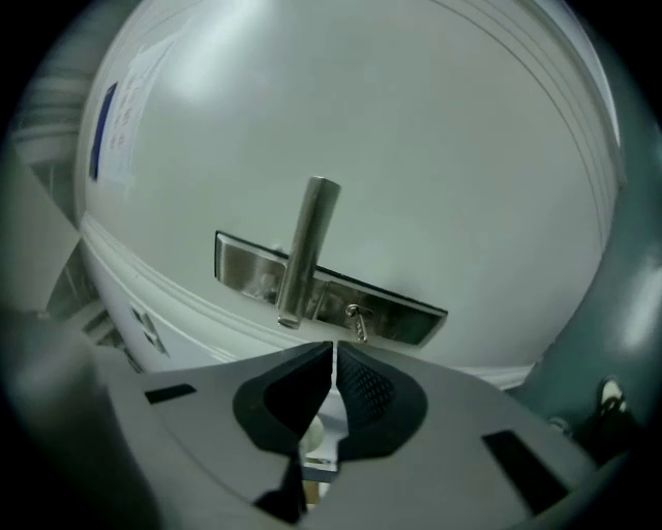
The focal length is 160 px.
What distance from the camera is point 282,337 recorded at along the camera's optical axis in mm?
229

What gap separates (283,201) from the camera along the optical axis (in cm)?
15.2

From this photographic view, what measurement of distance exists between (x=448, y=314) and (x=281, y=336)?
255 mm

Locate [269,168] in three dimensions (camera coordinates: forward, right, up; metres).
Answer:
(0.139, -0.066, 0.101)

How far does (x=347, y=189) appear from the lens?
0.470 feet

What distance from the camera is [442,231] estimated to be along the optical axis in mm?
150

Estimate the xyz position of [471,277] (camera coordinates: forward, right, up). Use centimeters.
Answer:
(16.9, 18.3, -1.6)

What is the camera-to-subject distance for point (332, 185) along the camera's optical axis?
0.087m

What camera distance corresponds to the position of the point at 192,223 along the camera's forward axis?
166 mm

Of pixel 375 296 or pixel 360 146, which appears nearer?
pixel 360 146

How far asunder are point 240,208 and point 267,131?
3.46 inches

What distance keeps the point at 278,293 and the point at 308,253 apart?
0.353 feet

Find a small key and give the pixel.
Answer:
[358, 323]

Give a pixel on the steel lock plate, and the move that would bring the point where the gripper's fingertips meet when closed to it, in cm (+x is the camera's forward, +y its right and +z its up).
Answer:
(333, 296), offset (7.2, 0.7, 1.7)

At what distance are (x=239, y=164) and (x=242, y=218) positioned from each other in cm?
6.2

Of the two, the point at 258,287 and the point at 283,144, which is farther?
the point at 258,287

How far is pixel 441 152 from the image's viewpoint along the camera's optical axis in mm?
119

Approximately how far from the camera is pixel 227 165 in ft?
0.453

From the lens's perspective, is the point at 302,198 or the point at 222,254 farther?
the point at 222,254
